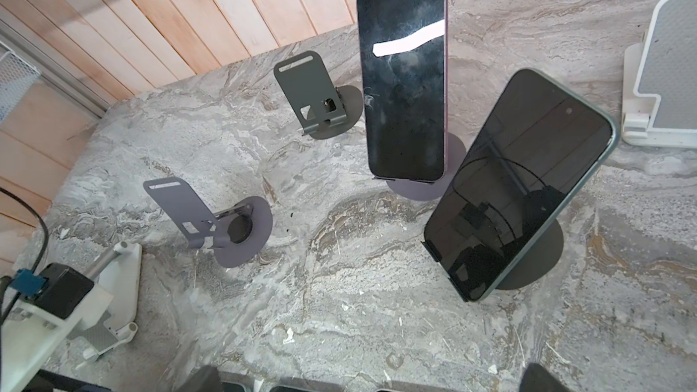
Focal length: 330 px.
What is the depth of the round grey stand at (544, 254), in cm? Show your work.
Actual size ≈ 5.8 cm
Opposite edges: (514, 289), (563, 233)
Size in the image = √((563 - 514)² + (289 - 233)²) = 74 px
Distance from the camera = focal length × actual size / size in the image = 330 × 5.8 / 74 = 25.9 cm
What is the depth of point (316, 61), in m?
0.354
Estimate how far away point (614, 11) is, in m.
0.352
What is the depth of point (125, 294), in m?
0.412
